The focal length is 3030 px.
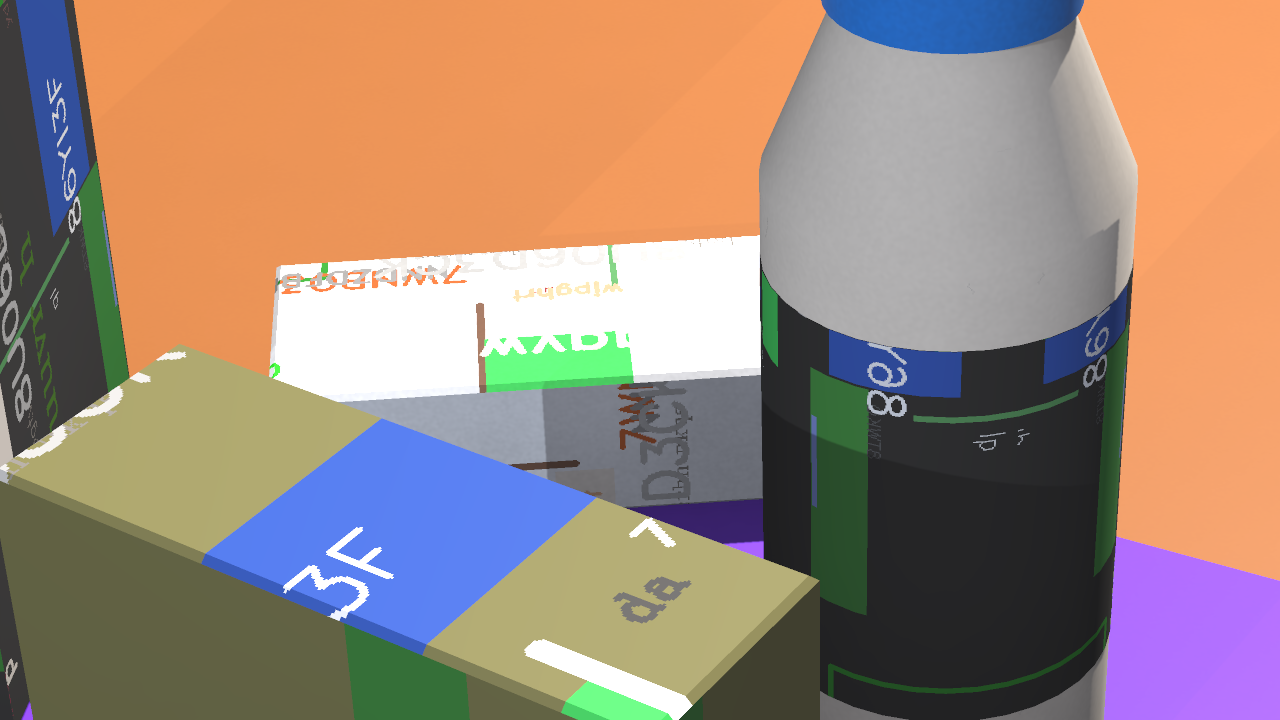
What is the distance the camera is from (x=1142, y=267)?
493mm

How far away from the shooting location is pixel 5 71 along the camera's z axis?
1.275 ft

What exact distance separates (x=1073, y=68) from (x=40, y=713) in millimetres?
137

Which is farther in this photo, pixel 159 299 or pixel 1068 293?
pixel 159 299

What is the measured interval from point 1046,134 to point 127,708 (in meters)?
0.12

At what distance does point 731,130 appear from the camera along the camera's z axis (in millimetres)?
537

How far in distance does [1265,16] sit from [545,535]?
301mm

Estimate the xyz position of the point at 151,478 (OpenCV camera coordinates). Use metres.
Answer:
(-0.051, 0.012, 0.319)

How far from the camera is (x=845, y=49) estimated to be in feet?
1.12

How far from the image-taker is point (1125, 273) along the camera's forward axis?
0.35 m

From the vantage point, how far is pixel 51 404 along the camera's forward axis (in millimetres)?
412

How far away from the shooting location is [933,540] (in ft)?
1.18

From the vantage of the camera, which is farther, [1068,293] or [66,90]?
[66,90]

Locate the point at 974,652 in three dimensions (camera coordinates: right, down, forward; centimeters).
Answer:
(4.1, 3.6, 36.9)

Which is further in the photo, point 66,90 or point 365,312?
point 365,312

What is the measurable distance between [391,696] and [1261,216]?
0.25m

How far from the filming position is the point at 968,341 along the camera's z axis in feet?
1.13
